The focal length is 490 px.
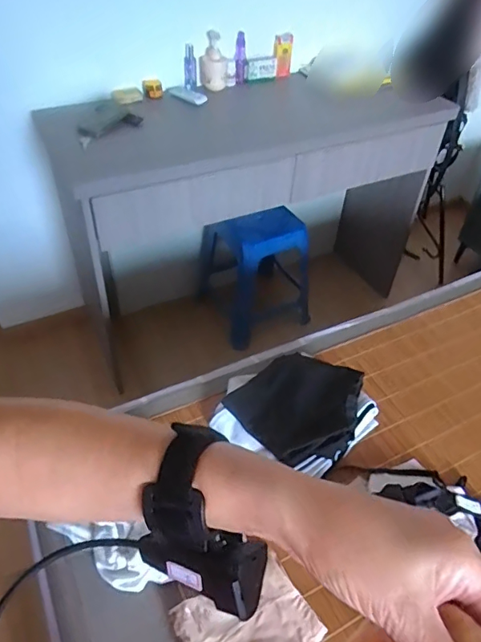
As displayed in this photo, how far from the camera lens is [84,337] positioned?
207.4 cm

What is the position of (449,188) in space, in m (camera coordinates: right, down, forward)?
(0.997, -0.634, 2.362)

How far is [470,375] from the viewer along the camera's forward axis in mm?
1096

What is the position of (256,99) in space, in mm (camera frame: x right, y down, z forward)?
(50, -707, 1577)

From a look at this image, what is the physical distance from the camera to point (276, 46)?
160.3cm

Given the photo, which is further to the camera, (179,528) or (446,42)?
(446,42)

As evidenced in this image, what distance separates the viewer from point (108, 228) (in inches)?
50.06

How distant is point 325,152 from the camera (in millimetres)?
1418

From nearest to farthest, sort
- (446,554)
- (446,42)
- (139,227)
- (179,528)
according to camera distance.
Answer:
(446,554) < (179,528) < (139,227) < (446,42)

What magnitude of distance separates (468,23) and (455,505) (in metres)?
1.81

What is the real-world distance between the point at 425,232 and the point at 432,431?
1.54m

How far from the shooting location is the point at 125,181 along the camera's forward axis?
1201 mm

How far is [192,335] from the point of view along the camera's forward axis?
2.04m

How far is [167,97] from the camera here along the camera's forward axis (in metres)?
1.49

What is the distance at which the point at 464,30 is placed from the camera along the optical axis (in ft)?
6.15

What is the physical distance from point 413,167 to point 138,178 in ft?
3.19

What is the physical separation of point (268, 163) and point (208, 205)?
7.84 inches

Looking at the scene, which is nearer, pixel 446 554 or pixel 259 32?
pixel 446 554

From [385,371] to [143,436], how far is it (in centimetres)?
88.9

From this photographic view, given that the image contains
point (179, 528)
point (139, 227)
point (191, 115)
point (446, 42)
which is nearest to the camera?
point (179, 528)

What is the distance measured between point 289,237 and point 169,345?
0.71m

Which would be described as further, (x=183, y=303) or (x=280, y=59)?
(x=183, y=303)

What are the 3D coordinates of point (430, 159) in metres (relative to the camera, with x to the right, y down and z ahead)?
(0.634, -0.540, 1.654)
